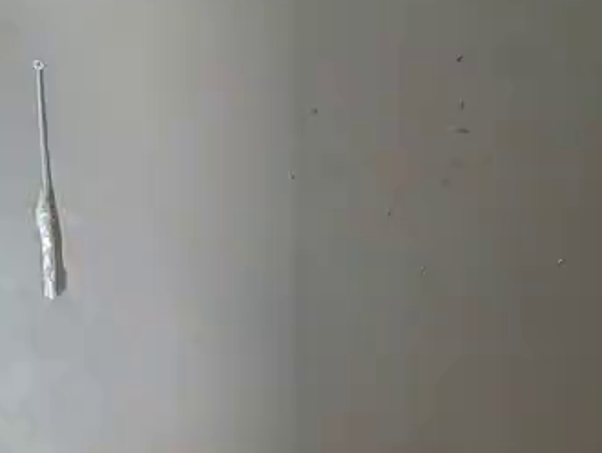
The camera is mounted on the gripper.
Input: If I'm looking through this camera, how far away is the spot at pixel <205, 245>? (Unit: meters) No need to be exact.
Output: around 0.61 meters
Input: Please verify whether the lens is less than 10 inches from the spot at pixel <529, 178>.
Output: no
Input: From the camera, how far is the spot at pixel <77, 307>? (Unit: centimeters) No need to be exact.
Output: around 63 centimeters
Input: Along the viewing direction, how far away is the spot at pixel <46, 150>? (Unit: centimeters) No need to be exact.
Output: around 62 centimeters
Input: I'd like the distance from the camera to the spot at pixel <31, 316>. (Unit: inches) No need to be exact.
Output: around 25 inches
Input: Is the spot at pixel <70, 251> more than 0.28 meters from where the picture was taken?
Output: yes
